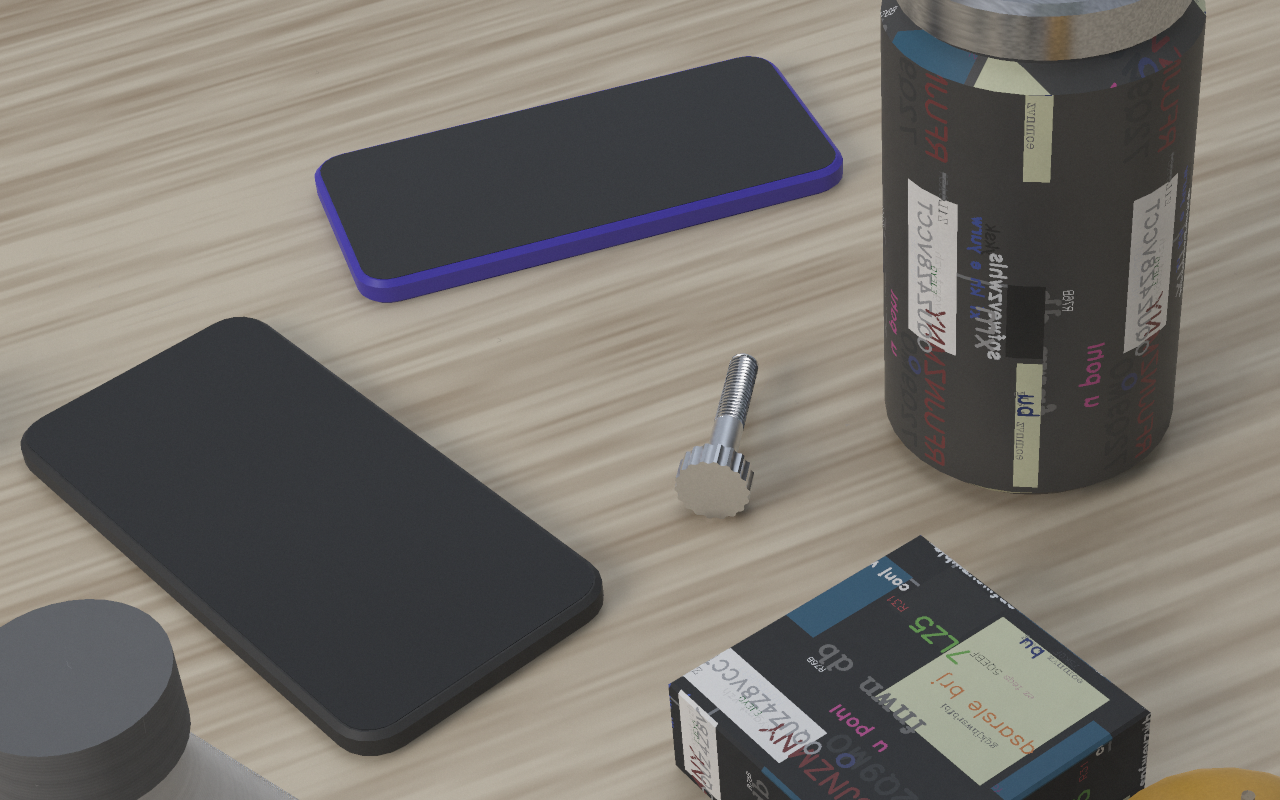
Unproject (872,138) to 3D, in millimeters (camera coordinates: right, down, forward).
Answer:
(70, -79, 750)

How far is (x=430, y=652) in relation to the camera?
58.3 cm

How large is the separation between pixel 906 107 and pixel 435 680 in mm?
171

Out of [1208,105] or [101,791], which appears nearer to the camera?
[101,791]

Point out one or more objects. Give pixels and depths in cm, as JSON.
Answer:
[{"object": "box", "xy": [906, 700], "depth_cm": 53.4}, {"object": "bolt", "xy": [719, 461], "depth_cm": 61.3}]

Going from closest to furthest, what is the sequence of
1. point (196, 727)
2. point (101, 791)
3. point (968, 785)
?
1. point (101, 791)
2. point (968, 785)
3. point (196, 727)

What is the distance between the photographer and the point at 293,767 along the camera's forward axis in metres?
0.569

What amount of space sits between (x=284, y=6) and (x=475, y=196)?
0.492ft

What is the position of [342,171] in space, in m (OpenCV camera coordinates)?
(-0.089, -0.068, 0.742)

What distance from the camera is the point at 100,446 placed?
2.134ft

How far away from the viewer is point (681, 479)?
0.617 meters

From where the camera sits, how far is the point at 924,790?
0.514m

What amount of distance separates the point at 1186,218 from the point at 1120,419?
52 mm

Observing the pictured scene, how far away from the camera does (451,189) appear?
28.77 inches

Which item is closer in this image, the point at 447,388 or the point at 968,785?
the point at 968,785

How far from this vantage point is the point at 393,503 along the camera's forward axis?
625 mm

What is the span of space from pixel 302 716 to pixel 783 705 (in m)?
0.120

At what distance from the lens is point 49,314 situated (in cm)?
71.1
